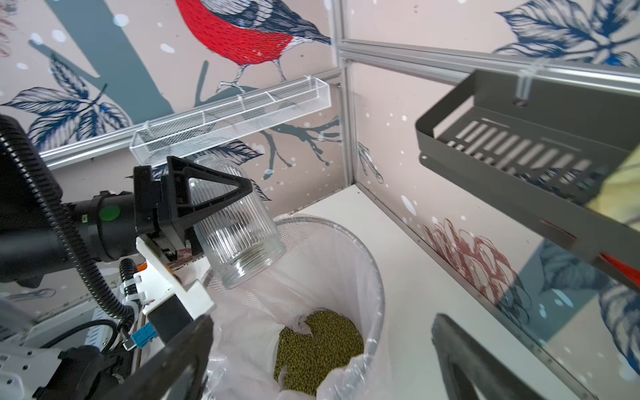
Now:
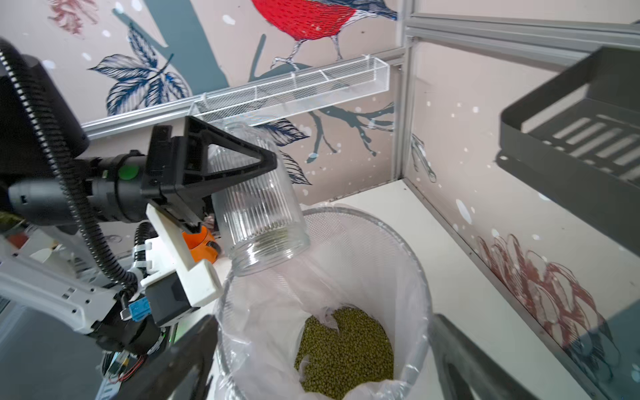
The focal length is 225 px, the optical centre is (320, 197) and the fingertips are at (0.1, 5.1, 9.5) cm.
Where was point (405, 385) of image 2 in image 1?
[367, 356]
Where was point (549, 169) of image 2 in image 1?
[454, 164]
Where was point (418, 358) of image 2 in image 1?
[376, 332]
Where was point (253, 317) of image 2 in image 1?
[225, 335]
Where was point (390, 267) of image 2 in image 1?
[349, 263]
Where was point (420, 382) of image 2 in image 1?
[379, 351]
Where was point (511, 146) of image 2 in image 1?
[426, 148]
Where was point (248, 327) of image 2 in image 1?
[222, 345]
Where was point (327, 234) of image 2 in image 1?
[289, 244]
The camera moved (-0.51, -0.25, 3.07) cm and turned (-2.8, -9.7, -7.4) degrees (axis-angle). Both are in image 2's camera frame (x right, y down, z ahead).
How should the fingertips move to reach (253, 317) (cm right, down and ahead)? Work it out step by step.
Same point in image 1: (225, 335)
Lens distortion: small
Without the rotation = (225, 335) rotated by (2.8, 9.7, 7.4) degrees = (254, 303)
Parallax in y = 303 − 317 = -14 px
Pixels from centre = 303 − 197 = 106 px
Depth = (focal length × move down − pixels from centre × move ahead) ÷ parallax = (225 × (-0.25) − 106 × 3.07) ÷ (-14) = (-56.25 − 325.42) ÷ (-14) = -381.67 ÷ (-14) = 27.3 cm
Right of the camera ≈ -8.2 cm
Down from the camera ≈ 13.5 cm
Offset = (right, down, depth) − fingertips = (-8.2, 13.5, 27.3) − (0.1, 5.1, 9.5) = (-8.3, 8.4, 17.8) cm
Would closing now pinch that exact spot? no
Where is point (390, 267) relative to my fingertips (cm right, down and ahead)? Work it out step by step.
Same point in image 1: (349, 263)
Lens distortion: small, but non-square pixels can throw off triangulation
Estimated depth ≈ 30.8 cm
Right of the camera ≈ 9.5 cm
Down from the camera ≈ 8.9 cm
Offset = (right, down, depth) − fingertips = (9.5, 8.9, 30.8) − (0.1, 5.1, 9.5) = (9.4, 3.8, 21.3) cm
Would closing now pinch that exact spot? no
